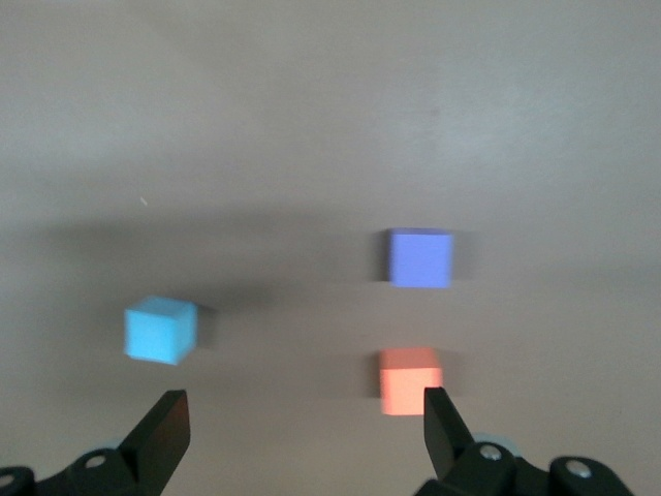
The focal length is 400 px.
fingertips to the blue block near [161, 324] along approach axis:
309 millimetres.
hand lateral shift for the orange block near [409, 369]:
Right: 103 millimetres.
axial distance tip to the orange block near [409, 369]:
292 millimetres.
sideways move to the blue block near [161, 324]:
Left: 192 millimetres.
